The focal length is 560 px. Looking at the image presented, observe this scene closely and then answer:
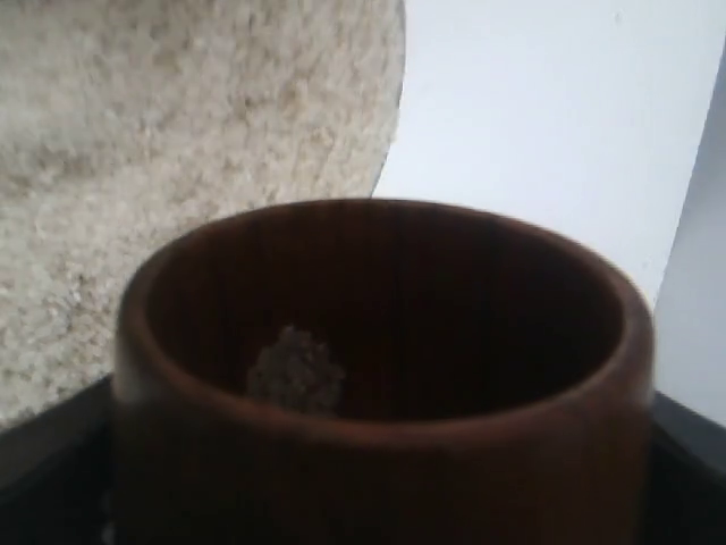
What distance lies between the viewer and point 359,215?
11.7 cm

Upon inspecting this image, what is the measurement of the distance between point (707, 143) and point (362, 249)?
13.67 inches

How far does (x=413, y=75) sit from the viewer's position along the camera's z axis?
228mm

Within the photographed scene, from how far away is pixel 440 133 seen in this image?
0.250 metres

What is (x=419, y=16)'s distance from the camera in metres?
0.216

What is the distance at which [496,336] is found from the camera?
0.112 meters

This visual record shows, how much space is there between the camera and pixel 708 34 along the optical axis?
1.029ft

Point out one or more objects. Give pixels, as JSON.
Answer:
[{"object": "wooden cup", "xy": [374, 478]}]

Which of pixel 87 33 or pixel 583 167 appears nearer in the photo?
pixel 87 33

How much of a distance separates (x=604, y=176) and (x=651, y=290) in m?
0.157

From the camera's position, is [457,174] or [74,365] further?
[457,174]

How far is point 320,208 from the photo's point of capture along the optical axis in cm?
11.5

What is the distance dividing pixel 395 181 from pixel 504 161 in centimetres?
6.5

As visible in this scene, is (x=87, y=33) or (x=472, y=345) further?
(x=87, y=33)

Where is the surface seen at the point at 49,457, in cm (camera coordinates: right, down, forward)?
(-3.9, 2.6, 7.1)

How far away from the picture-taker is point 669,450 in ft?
0.245

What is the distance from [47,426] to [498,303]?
7.9 centimetres

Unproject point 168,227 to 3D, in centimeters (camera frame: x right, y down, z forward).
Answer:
(-6.3, -0.7, 18.3)
